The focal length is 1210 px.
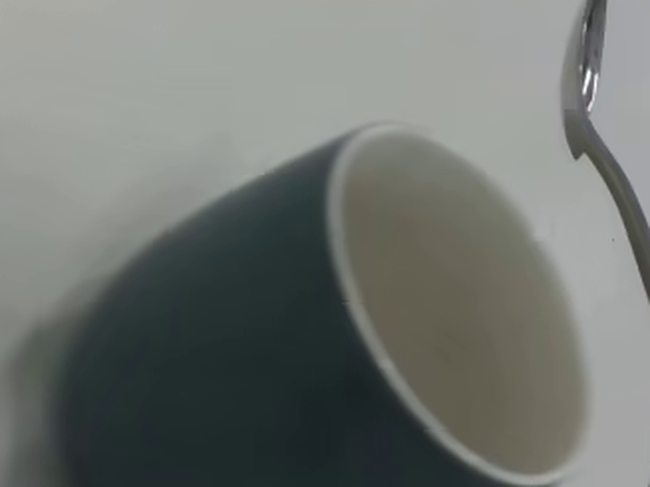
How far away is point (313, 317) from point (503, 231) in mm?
76

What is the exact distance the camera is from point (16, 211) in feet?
0.993

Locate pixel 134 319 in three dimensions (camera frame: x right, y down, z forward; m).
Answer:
(-0.038, 0.015, 0.241)

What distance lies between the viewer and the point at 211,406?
0.748 ft

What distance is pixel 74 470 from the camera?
25.9 centimetres

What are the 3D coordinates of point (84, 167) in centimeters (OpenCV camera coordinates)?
(-6.5, -2.0, 32.8)

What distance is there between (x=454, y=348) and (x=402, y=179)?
1.58 inches

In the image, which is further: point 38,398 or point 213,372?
point 38,398

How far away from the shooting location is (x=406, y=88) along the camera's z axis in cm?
48.5

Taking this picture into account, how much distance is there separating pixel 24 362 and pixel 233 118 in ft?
0.442

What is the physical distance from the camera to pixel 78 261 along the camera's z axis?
309mm

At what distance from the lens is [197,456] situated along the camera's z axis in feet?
0.765

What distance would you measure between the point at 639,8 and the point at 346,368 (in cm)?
60.4

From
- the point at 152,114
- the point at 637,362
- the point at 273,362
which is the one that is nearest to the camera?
the point at 273,362

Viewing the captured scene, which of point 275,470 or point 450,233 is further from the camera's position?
point 450,233

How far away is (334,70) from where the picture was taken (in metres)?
0.451

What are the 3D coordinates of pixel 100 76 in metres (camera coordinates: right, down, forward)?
(-0.065, -0.048, 0.353)

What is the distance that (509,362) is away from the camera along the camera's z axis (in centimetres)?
26.8

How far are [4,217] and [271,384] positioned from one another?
109 millimetres

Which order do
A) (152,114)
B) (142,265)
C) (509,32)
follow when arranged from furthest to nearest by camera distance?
(509,32), (152,114), (142,265)

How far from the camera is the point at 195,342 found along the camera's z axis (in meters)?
0.229

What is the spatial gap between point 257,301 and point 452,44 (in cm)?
33.7
